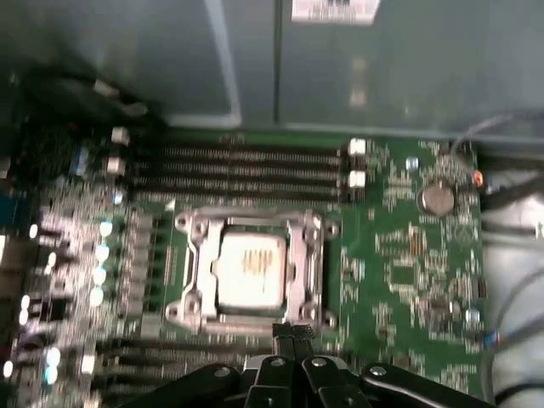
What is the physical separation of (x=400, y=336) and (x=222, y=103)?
0.579ft

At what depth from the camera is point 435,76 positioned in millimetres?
156

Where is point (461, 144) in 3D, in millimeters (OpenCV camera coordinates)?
(124, -42, 218)

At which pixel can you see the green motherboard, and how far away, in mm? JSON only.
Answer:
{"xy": [409, 264], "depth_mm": 210}

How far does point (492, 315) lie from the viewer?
0.218 metres

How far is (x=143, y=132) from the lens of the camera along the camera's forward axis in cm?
22.6

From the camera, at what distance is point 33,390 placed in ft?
0.649

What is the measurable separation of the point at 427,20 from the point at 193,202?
0.518ft

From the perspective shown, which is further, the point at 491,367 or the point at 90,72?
the point at 491,367

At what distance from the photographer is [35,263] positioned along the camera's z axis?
0.210 meters

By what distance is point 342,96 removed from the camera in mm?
180

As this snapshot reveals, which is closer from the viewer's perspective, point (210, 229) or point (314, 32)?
point (314, 32)

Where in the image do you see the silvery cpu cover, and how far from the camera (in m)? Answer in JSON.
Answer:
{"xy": [308, 269], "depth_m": 0.204}

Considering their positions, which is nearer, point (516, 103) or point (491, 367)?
point (516, 103)

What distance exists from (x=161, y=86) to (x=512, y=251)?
0.249 meters

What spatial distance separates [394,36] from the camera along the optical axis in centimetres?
13.2

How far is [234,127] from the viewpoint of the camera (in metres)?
0.224

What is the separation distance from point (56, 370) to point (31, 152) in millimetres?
139

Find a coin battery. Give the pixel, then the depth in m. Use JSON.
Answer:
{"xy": [438, 199], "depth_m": 0.211}

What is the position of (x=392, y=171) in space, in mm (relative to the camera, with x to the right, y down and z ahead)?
(79, -25, 221)
